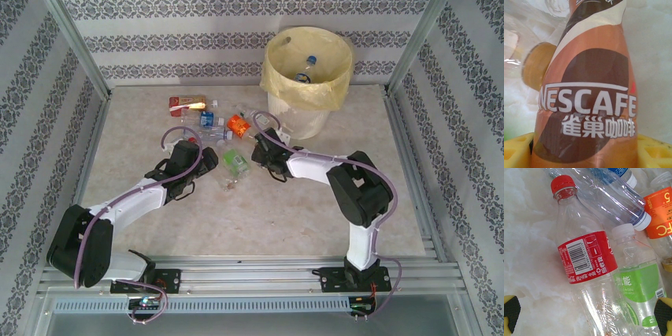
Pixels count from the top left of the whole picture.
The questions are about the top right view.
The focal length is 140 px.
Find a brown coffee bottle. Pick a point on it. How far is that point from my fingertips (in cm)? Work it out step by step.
Where the fingertips would meet: pixel (580, 139), depth ~ 9.3 cm
Brown coffee bottle: pixel (586, 106), depth ~ 6.0 cm
Ahead = object depth - fingertip depth = 6.0 - 9.3 = -3.3 cm
Right of the fingertips ~ 0.2 cm
Down from the fingertips ~ -2.7 cm
Total distance = sqrt(ahead**2 + right**2 + down**2) = sqrt((-3.3)**2 + 0.2**2 + (-2.7)**2) = 4.3 cm
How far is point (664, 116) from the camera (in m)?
0.102
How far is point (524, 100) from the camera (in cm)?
15.1
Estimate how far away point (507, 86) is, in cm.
16.1
